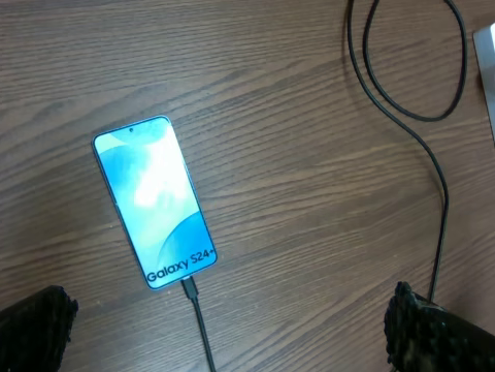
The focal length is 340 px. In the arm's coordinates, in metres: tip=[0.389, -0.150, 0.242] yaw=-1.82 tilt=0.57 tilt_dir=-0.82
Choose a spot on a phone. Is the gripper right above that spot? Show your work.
Phone: at (135, 149)
Going straight down, the gripper lands at: (151, 225)
Gap right in the image ≈ -0.016 m
Gap up in the image ≈ 0.072 m
Image right, in the arm's axes = (cos(yaw), sin(yaw)) = (cos(-1.82), sin(-1.82)) = (-0.247, -0.969)
Image up, in the arm's axes = (-sin(yaw), cos(yaw)) = (0.969, -0.247)
Move = gap right × image right + gap up × image up = -0.016 × (-0.247, -0.969) + 0.072 × (0.969, -0.247) = (0.074, -0.002) m
New position = tip + move = (0.389, -0.150) + (0.074, -0.002) = (0.463, -0.152) m
Length of the move = √(0.074² + (-0.002)²) = 0.074 m
Lined up (within 0.02 m)? 0.074 ≥ 0.02, so no
